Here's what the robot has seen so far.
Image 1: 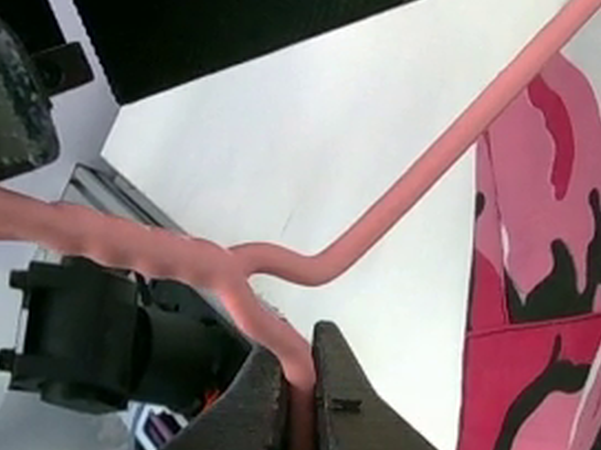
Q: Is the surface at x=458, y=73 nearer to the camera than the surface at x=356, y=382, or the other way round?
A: the surface at x=356, y=382
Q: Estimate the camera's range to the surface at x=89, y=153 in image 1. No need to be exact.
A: 83 centimetres
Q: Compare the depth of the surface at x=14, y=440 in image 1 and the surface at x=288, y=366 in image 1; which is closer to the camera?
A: the surface at x=288, y=366 in image 1
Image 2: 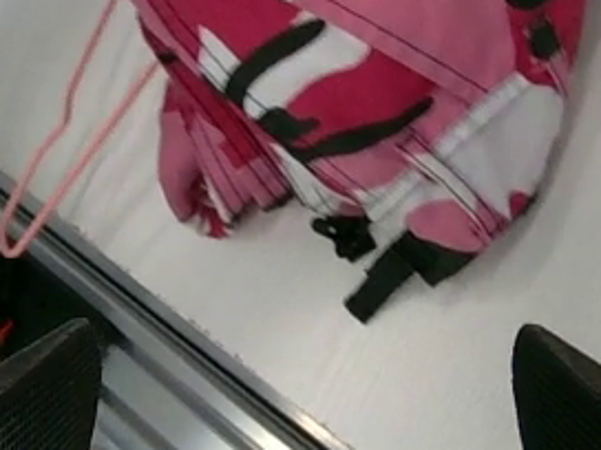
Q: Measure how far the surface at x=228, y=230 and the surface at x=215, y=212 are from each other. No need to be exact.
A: 2 centimetres
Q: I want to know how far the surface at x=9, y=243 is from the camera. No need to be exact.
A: 52 centimetres
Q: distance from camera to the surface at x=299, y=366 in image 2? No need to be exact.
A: 42 centimetres
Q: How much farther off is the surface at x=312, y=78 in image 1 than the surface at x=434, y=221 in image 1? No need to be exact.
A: 12 centimetres
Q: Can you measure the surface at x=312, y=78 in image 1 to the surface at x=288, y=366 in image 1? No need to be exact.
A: 49 centimetres
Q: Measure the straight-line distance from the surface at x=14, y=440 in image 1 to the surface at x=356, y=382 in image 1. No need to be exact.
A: 74 centimetres
